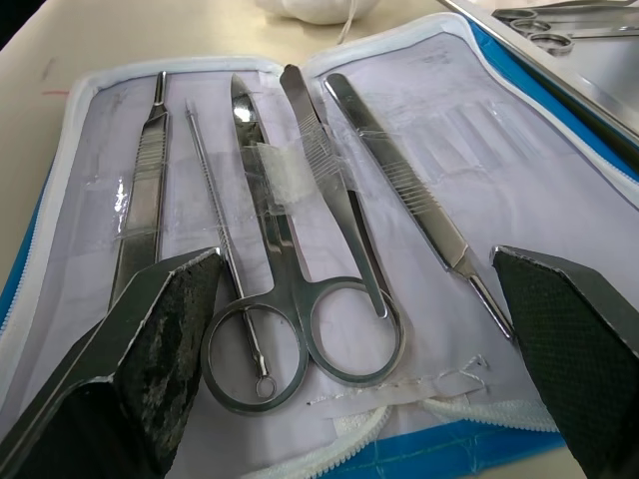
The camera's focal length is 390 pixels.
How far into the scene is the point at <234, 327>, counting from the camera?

9.6 cm

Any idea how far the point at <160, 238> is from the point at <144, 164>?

3.3 cm

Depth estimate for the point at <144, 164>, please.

12.8 cm

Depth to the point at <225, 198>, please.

12.1 cm

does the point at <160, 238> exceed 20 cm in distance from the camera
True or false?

False

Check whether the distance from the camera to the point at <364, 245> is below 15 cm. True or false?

True

